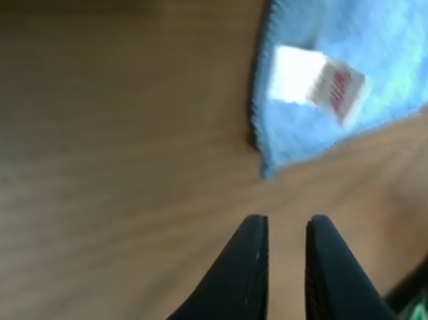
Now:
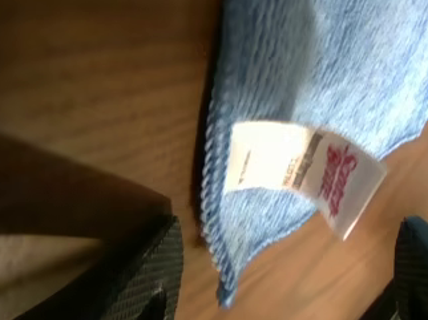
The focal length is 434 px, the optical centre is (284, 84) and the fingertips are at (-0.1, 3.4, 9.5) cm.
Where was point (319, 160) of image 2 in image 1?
[329, 79]
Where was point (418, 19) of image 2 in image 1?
[406, 8]
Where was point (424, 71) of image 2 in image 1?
[417, 55]
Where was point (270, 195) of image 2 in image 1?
[296, 115]
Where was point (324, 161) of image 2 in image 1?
[332, 80]
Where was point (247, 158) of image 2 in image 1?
[282, 72]
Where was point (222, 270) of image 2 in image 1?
[265, 156]
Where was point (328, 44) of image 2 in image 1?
[336, 9]
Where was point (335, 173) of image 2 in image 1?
[339, 86]
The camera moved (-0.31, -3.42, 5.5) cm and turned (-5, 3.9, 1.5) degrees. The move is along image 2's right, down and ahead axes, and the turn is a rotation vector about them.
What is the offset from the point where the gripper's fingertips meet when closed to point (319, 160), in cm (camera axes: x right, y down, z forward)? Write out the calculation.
Match in image 1: (329, 79)
Lens distortion: small
Corrected for the turn = (329, 79) rotated by (5, -3.9, -1.5) degrees = (299, 40)
Shift in y = 40 − 160 = -120 px
Pixels from centre = 40 − 84 = -44 px
Depth = (focal length × move down − pixels from centre × move ahead) / shift = (434 × (-3.42) − (-44) × 5.5) / (-120) = (-1484.28 − (-242)) / (-120) = -1242.28 / (-120) = 10.4 cm
Right of the camera = (x − centre x) × depth / focal length = (319 − 284) × 10.4 / 434 = 0.8 cm
Down from the camera = (y − centre y) × depth / focal length = (160 − 84) × 10.4 / 434 = 1.8 cm
Offset = (right, down, depth) − fingertips = (0.8, 1.8, 10.4) − (-0.1, 3.4, 9.5) = (0.9, -1.6, 0.9) cm
Between the fingers? maybe
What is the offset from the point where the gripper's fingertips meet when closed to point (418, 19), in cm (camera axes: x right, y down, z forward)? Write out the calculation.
Match in image 1: (406, 8)
Lens distortion: small
Corrected for the turn = (406, 8) rotated by (5, -3.9, -1.5) degrees = (374, -33)
Shift in y = -33 − 19 = -52 px
Pixels from centre = -33 − 84 = -117 px
Depth = (focal length × move down − pixels from centre × move ahead) / shift = (434 × (-3.42) − (-117) × 5.5) / (-52) = (-1484.28 − (-643.5)) / (-52) = -840.78 / (-52) = 16.2 cm
Right of the camera = (x − centre x) × depth / focal length = (418 − 284) × 16.2 / 434 = 5.0 cm
Down from the camera = (y − centre y) × depth / focal length = (19 − 84) × 16.2 / 434 = -2.4 cm
Offset = (right, down, depth) − fingertips = (5.0, -2.4, 16.2) − (-0.1, 3.4, 9.5) = (5.1, -5.8, 6.7) cm
Between the fingers? no
